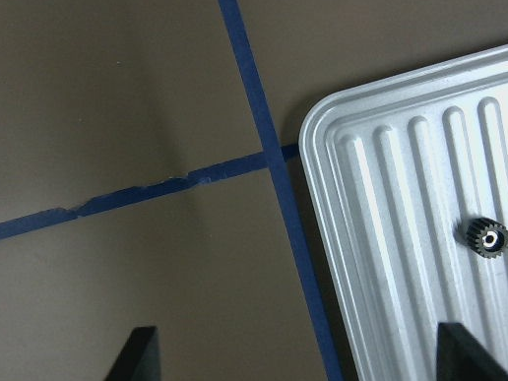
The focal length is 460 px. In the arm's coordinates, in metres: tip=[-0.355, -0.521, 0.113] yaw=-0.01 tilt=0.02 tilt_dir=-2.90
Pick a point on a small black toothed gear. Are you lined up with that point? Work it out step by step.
Small black toothed gear: at (487, 234)
Spot straight below the gripper: (285, 242)
Gap right in the image ≈ 0.117 m
Gap up in the image ≈ 0.005 m
Image right, in the arm's axes = (cos(yaw), sin(yaw)) = (cos(-0.01), sin(-0.01)) = (1.000, -0.010)
Image up, in the arm's axes = (-sin(yaw), cos(yaw)) = (0.010, 1.000)
Move = gap right × image right + gap up × image up = 0.117 × (1.000, -0.010) + 0.005 × (0.010, 1.000) = (0.117, 0.004) m
Goal = tip + move = (-0.355, -0.521) + (0.117, 0.004) = (-0.238, -0.517) m
Distance to move = √(0.117² + 0.004²) = 0.117 m
Lined up (within 0.02 m)? 0.117 ≥ 0.02, so no
